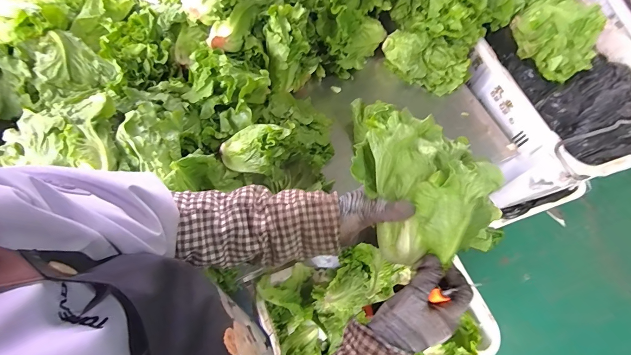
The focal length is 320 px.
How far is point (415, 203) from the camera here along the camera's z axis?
1.159 ft

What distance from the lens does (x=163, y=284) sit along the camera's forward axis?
23.2 centimetres

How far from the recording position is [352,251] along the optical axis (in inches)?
35.52

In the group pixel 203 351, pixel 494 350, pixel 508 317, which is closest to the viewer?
pixel 203 351

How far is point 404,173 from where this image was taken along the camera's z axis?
384 millimetres

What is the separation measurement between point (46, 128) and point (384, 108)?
1.594ft

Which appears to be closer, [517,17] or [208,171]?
[208,171]

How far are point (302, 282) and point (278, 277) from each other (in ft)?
0.293

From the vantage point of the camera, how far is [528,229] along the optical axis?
162.5 cm

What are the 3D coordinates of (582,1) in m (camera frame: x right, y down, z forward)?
(0.715, -0.471, 0.852)

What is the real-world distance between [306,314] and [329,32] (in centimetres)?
82.1

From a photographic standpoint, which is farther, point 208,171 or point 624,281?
point 624,281

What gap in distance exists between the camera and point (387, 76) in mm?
852

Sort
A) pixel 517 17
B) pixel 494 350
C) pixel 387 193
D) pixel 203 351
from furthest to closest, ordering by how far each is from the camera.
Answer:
pixel 494 350 > pixel 517 17 > pixel 387 193 > pixel 203 351

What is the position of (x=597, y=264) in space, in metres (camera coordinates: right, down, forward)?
(1.388, 0.425, 1.563)

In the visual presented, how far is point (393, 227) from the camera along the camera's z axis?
0.383 m

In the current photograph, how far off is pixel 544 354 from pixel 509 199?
881mm

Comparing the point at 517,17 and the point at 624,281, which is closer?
the point at 517,17

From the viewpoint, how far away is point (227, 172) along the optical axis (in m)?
0.564

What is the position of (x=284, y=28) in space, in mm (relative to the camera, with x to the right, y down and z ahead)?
(-62, -295, 630)

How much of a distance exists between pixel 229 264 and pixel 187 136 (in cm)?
27.9

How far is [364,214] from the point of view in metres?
0.375

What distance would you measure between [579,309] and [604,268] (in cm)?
29.4
